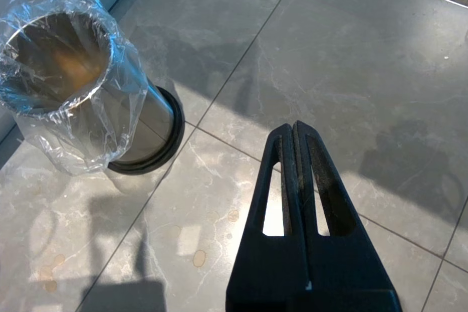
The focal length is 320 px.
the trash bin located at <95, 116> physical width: 21.9 centimetres.
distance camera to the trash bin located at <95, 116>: 50.0 centimetres.
